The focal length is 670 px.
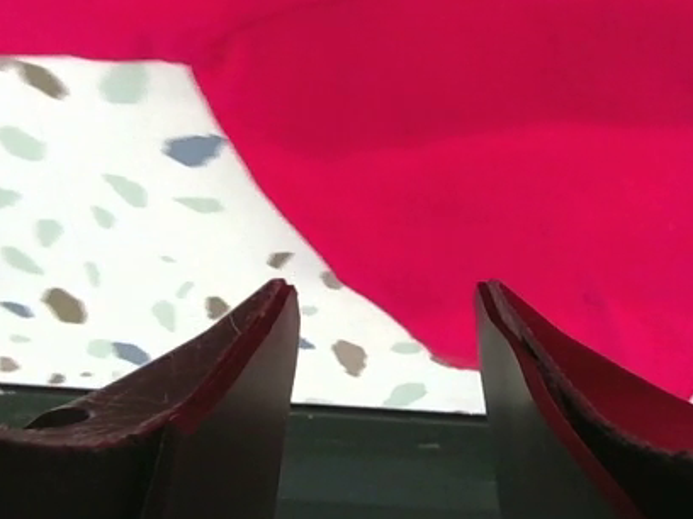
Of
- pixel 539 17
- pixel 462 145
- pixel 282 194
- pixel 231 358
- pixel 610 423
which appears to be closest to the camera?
pixel 610 423

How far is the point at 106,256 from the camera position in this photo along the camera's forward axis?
0.24m

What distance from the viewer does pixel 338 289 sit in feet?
0.80

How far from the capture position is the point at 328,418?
11.39 inches

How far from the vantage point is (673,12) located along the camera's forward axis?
162 millimetres

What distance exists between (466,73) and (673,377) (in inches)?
5.93

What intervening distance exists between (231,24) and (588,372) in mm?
134

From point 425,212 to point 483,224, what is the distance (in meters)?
0.02

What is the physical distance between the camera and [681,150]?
188 millimetres

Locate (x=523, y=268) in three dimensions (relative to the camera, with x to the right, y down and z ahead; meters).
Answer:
(0.060, 0.003, 0.224)

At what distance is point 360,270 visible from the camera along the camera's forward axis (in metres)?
0.23

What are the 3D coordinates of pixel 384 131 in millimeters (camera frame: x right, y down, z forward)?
(11, -38, 195)

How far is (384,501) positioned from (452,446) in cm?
5.1

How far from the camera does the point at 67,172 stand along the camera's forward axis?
222 millimetres

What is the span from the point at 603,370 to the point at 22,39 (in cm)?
17.9

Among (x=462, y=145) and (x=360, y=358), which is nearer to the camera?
(x=462, y=145)

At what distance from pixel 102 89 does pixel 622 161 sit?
15.6 cm

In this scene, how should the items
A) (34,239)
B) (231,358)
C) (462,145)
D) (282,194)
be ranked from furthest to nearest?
(34,239) → (282,194) → (462,145) → (231,358)

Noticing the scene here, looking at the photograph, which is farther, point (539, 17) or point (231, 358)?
point (539, 17)

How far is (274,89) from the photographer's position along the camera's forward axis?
0.621ft

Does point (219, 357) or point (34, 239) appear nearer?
point (219, 357)

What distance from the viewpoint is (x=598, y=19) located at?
165 millimetres

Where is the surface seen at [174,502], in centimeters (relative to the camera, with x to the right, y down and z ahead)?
(-1.7, 2.4, 6.9)
